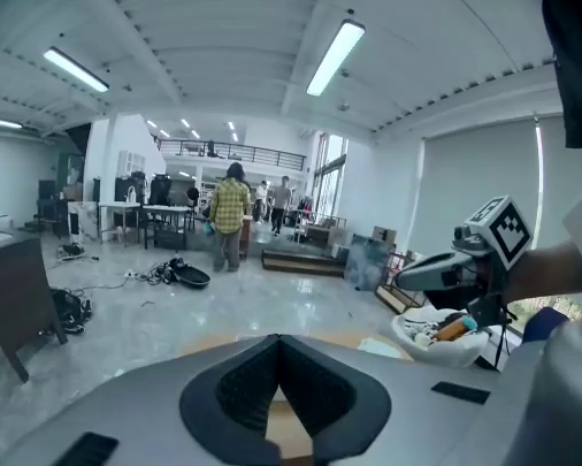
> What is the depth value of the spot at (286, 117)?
302.5 centimeters
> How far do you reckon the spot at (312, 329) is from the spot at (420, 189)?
272.2 centimeters
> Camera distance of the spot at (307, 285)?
250.6 centimeters
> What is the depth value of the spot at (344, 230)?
412.0 centimeters
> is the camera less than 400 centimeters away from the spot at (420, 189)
yes
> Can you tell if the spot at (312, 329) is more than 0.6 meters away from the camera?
yes
